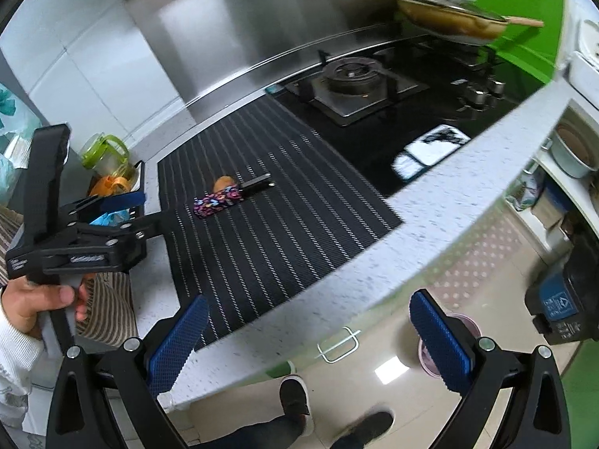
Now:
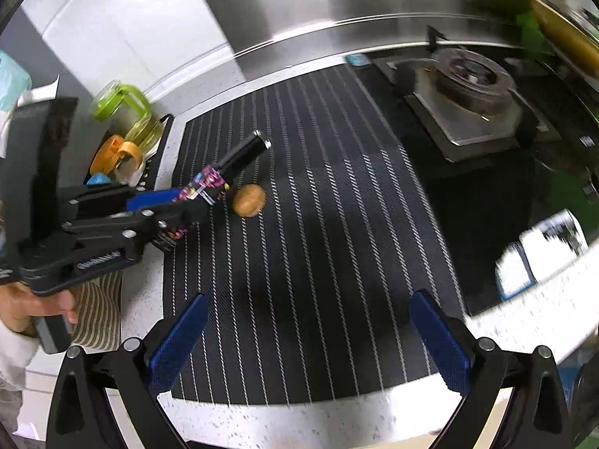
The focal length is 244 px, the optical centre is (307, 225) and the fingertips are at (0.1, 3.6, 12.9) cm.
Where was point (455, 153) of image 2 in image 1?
[348, 120]
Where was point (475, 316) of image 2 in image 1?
[389, 196]
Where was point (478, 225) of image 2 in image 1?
[372, 151]
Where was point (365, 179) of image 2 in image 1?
[294, 153]
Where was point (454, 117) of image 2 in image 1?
[344, 103]
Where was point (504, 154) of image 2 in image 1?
[382, 111]
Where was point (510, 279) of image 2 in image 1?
[406, 170]
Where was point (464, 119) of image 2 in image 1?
[351, 101]
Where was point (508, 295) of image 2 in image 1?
[408, 178]
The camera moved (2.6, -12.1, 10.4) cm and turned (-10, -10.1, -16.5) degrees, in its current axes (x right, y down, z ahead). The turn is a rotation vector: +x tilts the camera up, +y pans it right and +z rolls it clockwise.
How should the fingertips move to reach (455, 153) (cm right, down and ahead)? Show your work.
Same point in image 1: (348, 120)
Lens distortion: noticeable, but triangulation still works here
Corrected for the turn = (348, 120) rotated by (10, 10.1, 16.5) degrees = (440, 83)
Shift in y = 83 - 153 = -70 px
Pixels from centre = 83 - 225 = -142 px
Depth = (focal length * move down - pixels from centre * move ahead) / shift = (244 * (-12.1) - (-142) * 10.4) / (-70) = (-2952.4 - (-1476.8)) / (-70) = -1475.6 / (-70) = 21.1 cm
Right of the camera: about 15.5 cm
Down from the camera: about -7.5 cm
Offset = (right, down, depth) - fingertips = (15.5, -7.5, 21.1) - (0.1, 3.6, 12.9) = (15.4, -11.1, 8.2) cm
Would the fingertips close on that exact spot? no
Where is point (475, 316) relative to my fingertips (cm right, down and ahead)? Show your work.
Same point in image 1: (389, 196)
Lens distortion: too large to triangulate
Depth: about 15.7 cm
Right of the camera: about 14.0 cm
Down from the camera: about 7.6 cm
Offset = (right, down, depth) - fingertips = (14.0, 7.6, 15.7) - (0.1, 3.6, 12.9) = (13.9, 4.0, 2.8) cm
Would the fingertips close on that exact spot? no
